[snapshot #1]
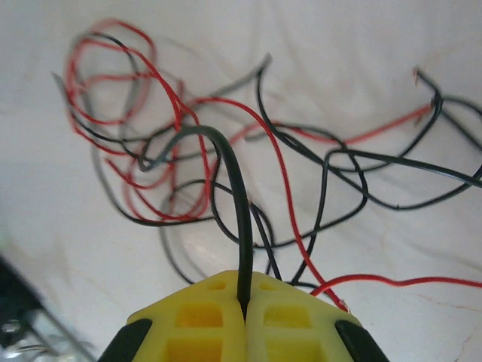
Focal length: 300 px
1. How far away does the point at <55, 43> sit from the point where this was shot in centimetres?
Roughly 31.1 centimeters from the viewpoint.
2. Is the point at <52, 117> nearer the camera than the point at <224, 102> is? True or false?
False
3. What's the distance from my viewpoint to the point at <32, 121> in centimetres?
Depth: 32.3 centimeters.
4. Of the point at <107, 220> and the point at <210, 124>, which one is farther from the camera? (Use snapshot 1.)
The point at <107, 220> is the farther one.
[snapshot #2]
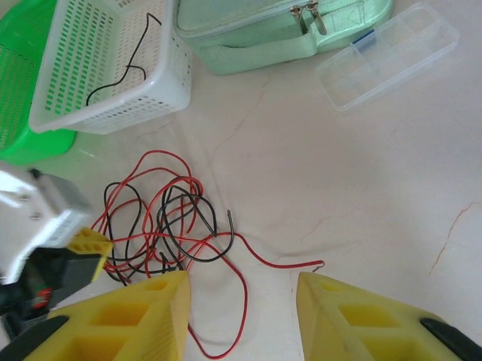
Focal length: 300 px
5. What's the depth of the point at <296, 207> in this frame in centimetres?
The camera is 32.1 centimeters from the point at <296, 207>.
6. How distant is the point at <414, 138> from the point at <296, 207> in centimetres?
~13.4 centimeters
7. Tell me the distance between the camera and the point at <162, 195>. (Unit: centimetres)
Depth: 41.7 centimeters.
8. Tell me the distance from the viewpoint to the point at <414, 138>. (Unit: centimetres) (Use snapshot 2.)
I'd estimate 28.5 centimeters.
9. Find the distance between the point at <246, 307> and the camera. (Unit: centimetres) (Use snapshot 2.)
The camera is 31.4 centimeters from the point at <246, 307>.
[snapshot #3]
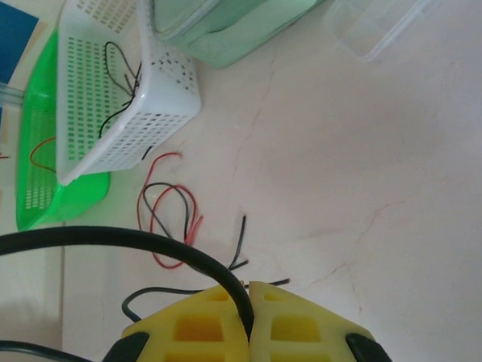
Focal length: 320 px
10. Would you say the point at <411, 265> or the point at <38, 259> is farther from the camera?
The point at <38, 259> is farther.
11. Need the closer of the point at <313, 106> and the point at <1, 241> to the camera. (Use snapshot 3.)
The point at <1, 241> is nearer the lens.
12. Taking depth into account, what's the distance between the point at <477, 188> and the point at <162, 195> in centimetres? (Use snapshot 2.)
It's about 35.4 centimeters.
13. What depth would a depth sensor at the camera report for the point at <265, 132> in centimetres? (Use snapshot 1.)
I'd say 23.2 centimeters.
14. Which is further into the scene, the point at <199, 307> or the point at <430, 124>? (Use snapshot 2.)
The point at <199, 307> is the farther one.
